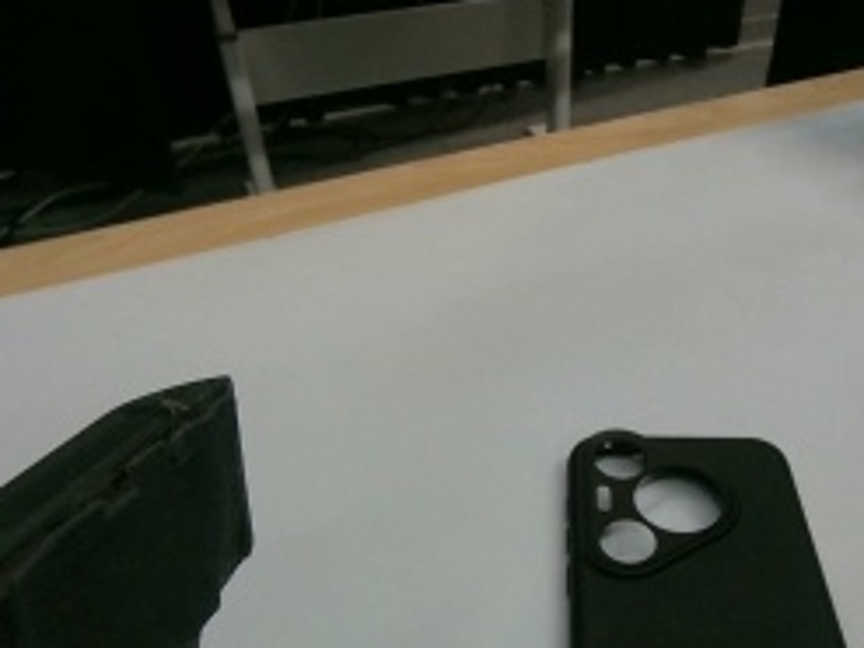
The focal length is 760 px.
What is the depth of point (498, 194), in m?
0.444
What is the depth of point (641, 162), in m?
0.480
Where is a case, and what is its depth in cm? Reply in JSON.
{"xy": [708, 628], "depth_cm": 21.4}
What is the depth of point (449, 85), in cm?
224.5
